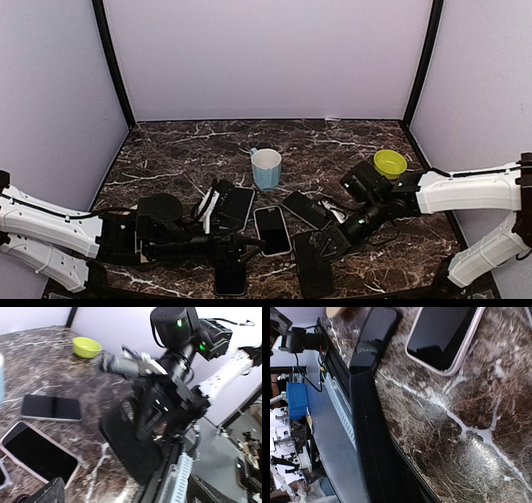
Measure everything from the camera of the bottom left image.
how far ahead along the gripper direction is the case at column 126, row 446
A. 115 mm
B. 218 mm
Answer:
A
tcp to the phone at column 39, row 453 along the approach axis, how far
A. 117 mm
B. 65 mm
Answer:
A
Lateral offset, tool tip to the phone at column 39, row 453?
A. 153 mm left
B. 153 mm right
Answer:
A
